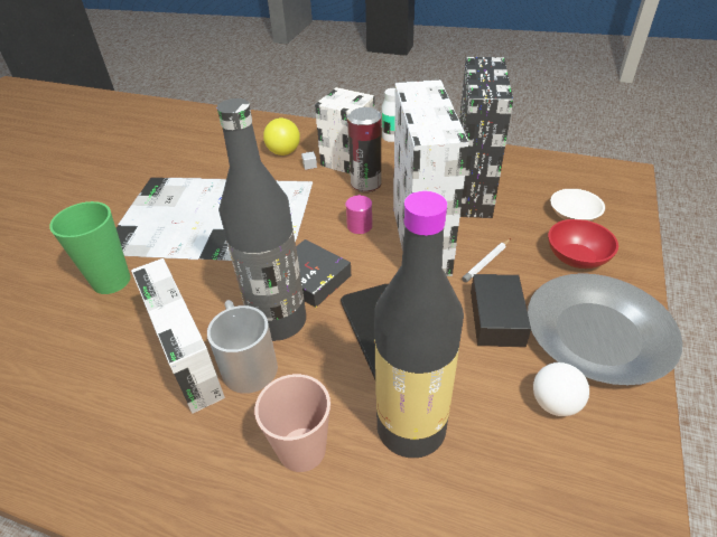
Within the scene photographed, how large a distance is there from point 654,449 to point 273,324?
0.441m

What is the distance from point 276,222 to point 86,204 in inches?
12.66

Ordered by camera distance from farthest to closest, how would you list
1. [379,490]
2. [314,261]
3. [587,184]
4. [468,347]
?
1. [587,184]
2. [314,261]
3. [468,347]
4. [379,490]

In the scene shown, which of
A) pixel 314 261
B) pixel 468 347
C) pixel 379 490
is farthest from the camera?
pixel 314 261

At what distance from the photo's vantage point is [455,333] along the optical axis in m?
0.436

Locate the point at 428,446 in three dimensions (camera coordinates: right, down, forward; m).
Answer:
(0.072, 0.183, 0.544)

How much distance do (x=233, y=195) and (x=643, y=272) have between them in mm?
568

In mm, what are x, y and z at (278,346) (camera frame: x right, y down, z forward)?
(-101, 98, 670)

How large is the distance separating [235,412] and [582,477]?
1.224ft

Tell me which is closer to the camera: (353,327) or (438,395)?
(438,395)

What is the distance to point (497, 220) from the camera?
2.745 feet

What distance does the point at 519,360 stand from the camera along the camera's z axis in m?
0.641

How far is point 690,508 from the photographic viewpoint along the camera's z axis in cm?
134.9

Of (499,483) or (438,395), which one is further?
(499,483)

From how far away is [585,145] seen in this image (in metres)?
2.620

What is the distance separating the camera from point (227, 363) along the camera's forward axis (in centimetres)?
58.2

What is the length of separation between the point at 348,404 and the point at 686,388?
142.6 cm

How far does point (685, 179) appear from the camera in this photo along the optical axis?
238.5 cm

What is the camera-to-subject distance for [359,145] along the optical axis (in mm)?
839

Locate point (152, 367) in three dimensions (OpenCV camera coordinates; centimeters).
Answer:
(-25.2, 12.2, 65.3)

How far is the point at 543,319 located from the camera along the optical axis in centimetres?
67.1

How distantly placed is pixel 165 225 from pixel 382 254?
357 millimetres

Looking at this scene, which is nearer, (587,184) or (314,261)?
(314,261)
